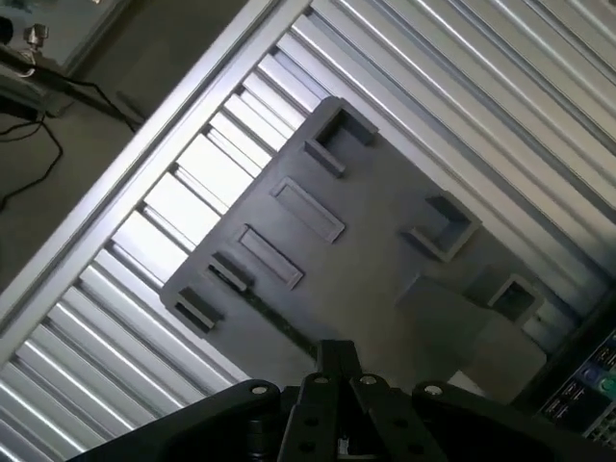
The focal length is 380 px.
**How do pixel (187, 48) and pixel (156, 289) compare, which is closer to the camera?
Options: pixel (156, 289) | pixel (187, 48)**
pixel (156, 289)

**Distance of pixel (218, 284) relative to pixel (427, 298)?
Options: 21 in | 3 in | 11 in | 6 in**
6 in

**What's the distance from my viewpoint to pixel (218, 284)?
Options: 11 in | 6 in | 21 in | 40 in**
11 in

